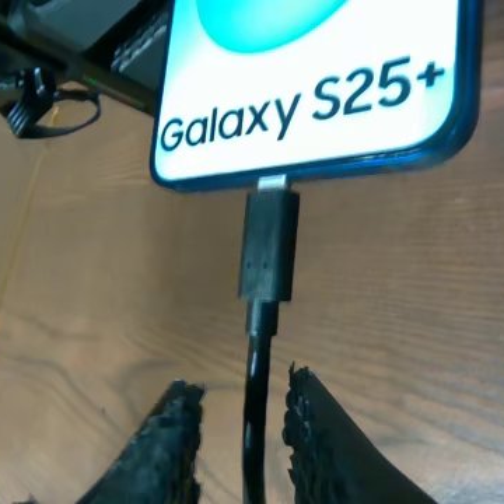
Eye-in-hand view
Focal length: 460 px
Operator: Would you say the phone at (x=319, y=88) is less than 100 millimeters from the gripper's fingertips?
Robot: yep
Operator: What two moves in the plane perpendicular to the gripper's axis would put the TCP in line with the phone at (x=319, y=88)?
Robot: right by 18 millimeters; up by 63 millimeters
